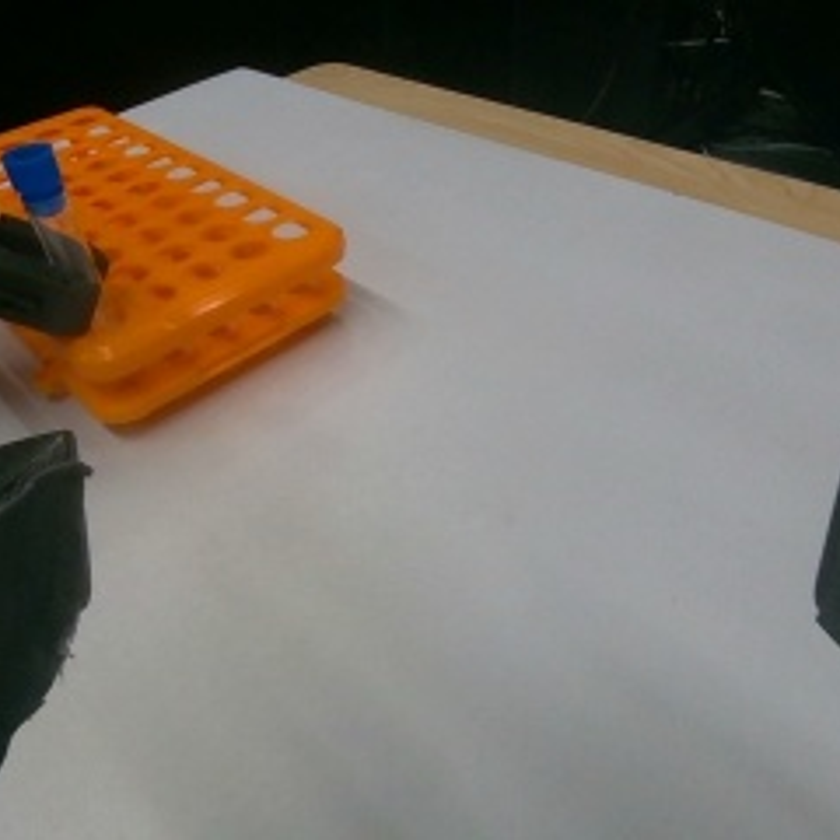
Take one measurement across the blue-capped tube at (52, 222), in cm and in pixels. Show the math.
Physical size: about 4.5 cm
Edge pixels: (23, 144), (74, 278)
Apparent size = sqrt((74 - 23)^2 + (278 - 144)^2) = 143 px
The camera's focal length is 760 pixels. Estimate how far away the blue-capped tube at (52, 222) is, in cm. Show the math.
Depth = focal length * physical size / apparent size = 760 * 4.5 / 143 = 23.9 cm
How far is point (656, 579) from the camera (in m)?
0.237
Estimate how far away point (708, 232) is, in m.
0.386
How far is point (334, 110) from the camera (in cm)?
55.3
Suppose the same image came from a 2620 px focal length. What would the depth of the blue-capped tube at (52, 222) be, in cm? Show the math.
Depth = focal length * physical size / apparent size = 2620 * 4.5 / 143 = 82.4 cm
